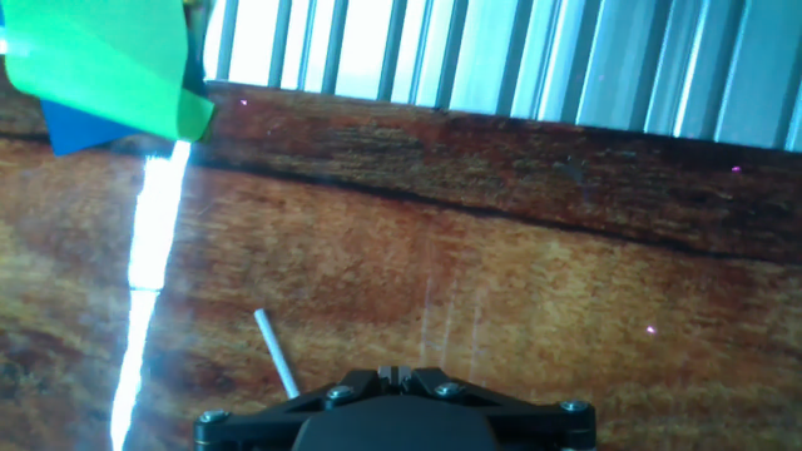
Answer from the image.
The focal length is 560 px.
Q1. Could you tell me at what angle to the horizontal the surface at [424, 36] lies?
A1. Approx. 1 degree

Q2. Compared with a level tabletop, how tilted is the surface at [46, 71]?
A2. Approx. 1 degree

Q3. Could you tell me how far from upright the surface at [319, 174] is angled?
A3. Approx. 90 degrees

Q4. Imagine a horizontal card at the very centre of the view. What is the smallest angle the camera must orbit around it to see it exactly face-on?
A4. Approx. 15 degrees

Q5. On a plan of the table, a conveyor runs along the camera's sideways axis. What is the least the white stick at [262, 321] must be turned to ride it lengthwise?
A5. Approx. 65 degrees

